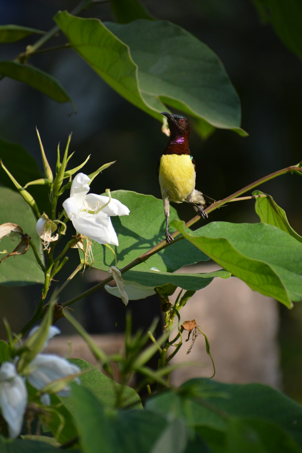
Roughly how long would you say the large green leaf at (156, 67) is (mm)? Answer in a sentence.

Tip to tip, the large green leaf at (156, 67) measures about 152mm.

Would you mind estimating how wide the small bird is (mm)? Answer in a sentence.

Width-wise, the small bird comes in at 28mm.

